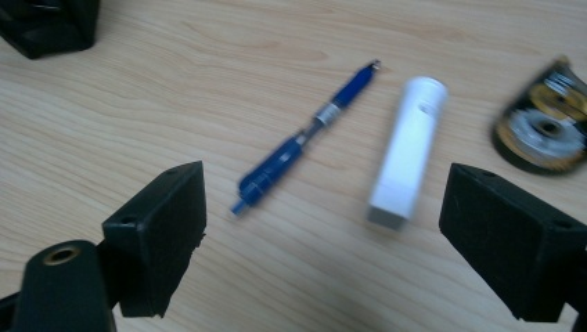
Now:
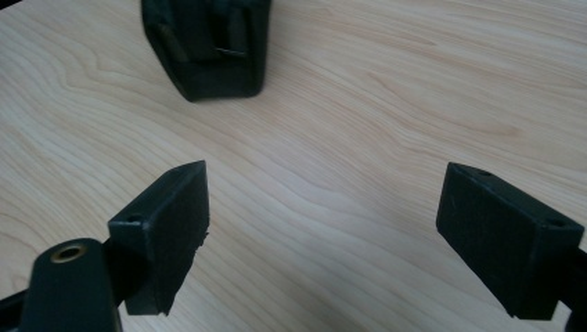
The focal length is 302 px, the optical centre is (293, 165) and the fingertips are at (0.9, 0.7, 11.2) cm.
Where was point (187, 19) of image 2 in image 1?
out of view
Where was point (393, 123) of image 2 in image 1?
[192, 51]
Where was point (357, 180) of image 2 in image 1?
[157, 89]
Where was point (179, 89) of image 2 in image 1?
[18, 50]
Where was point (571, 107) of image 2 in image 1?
[316, 24]
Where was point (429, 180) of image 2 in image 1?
[208, 81]
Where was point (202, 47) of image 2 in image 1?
[18, 4]
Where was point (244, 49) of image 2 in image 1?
[58, 3]
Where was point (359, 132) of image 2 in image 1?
[165, 60]
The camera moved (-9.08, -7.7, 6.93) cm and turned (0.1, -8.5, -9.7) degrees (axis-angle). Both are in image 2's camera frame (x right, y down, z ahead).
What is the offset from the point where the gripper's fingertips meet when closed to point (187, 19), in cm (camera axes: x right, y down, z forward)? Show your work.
Same point in image 1: out of view, so can't triangulate
Depth ≈ 15.9 cm
Right of the camera = (x - centre x) × depth / focal length = (187 - 293) × 15.9 / 302 = -5.6 cm
Down from the camera = (y - centre y) × depth / focal length = (19 - 165) × 15.9 / 302 = -7.7 cm
Offset = (right, down, depth) - fingertips = (-5.6, -7.7, 15.9) - (0.9, 0.7, 11.2) = (-6.5, -8.4, 4.7) cm
If I closed now, would that point be between the fingertips? no
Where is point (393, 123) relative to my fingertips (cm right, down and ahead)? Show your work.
Same point in image 1: (192, 51)
Lens distortion: small
With the camera's turn undone = (192, 51) rotated by (-0.1, 8.5, 9.7) degrees = (259, 44)
Parallax in x = 259 - 393 = -134 px
Pixels from centre = 259 - 293 = -34 px
Depth = (focal length × move right - pixels from centre × move ahead) / parallax = (302 × (-9.08) - (-34) × 6.93) / (-134) = (-2742.16 - (-235.62)) / (-134) = -2506.54 / (-134) = 18.7 cm
Right of the camera = (x - centre x) × depth / focal length = (393 - 293) × 18.7 / 302 = 6.2 cm
Down from the camera = (y - centre y) × depth / focal length = (123 - 165) × 18.7 / 302 = -2.6 cm
Offset = (right, down, depth) - fingertips = (6.2, -2.6, 18.7) - (0.9, 0.7, 11.2) = (5.3, -3.3, 7.5) cm
If I closed now, would that point be between the fingertips? no
